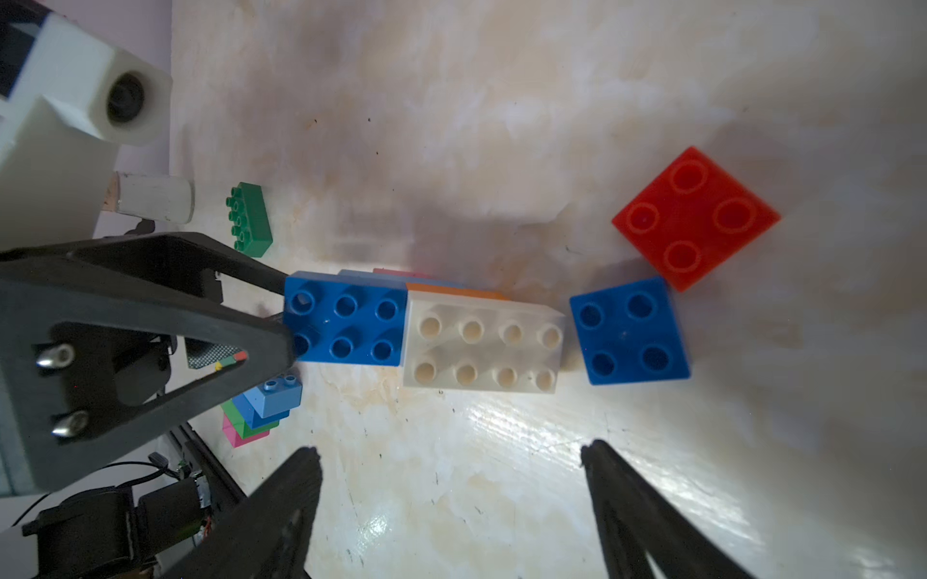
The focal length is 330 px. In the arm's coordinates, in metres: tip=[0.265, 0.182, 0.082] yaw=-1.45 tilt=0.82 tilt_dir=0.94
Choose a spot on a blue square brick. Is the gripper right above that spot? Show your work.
Blue square brick: at (630, 331)
Where the gripper would land: (553, 403)
Gap right in the image ≈ 0.038 m
Gap up in the image ≈ 0.036 m
Image right, in the arm's axes = (cos(yaw), sin(yaw)) = (cos(-1.45), sin(-1.45)) = (0.121, -0.993)
Image up, in the arm's axes = (-sin(yaw), cos(yaw)) = (0.993, 0.121)
Move = gap right · image right + gap up · image up = 0.038 · (0.121, -0.993) + 0.036 · (0.993, 0.121) = (0.040, -0.033) m
New position = tip + move = (0.265, 0.182) + (0.040, -0.033) = (0.305, 0.149) m
Length of the move = √(0.040² + (-0.033)²) = 0.052 m
Lined up (within 0.02 m)? 0.052 ≥ 0.02, so no
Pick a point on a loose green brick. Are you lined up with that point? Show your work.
Loose green brick: at (247, 220)
Where the gripper would land: (553, 403)
Gap right in the image ≈ -0.300 m
Gap up in the image ≈ 0.119 m
Image right, in the arm's axes = (cos(yaw), sin(yaw)) = (cos(-1.45), sin(-1.45)) = (0.121, -0.993)
Image up, in the arm's axes = (-sin(yaw), cos(yaw)) = (0.993, 0.121)
Move = gap right · image right + gap up · image up = -0.300 · (0.121, -0.993) + 0.119 · (0.993, 0.121) = (0.082, 0.312) m
New position = tip + move = (0.265, 0.182) + (0.082, 0.312) = (0.347, 0.494) m
Length of the move = √(0.082² + 0.312²) = 0.323 m
Lined up (within 0.02 m)? 0.323 ≥ 0.02, so no
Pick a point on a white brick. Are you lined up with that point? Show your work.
White brick: at (485, 347)
Where the gripper would land: (553, 403)
Gap right in the image ≈ -0.010 m
Gap up in the image ≈ 0.028 m
Image right, in the arm's axes = (cos(yaw), sin(yaw)) = (cos(-1.45), sin(-1.45)) = (0.121, -0.993)
Image up, in the arm's axes = (-sin(yaw), cos(yaw)) = (0.993, 0.121)
Move = gap right · image right + gap up · image up = -0.010 · (0.121, -0.993) + 0.028 · (0.993, 0.121) = (0.027, 0.013) m
New position = tip + move = (0.265, 0.182) + (0.027, 0.013) = (0.292, 0.195) m
Length of the move = √(0.027² + 0.013²) = 0.030 m
Lined up (within 0.02 m)? 0.030 ≥ 0.02, so no
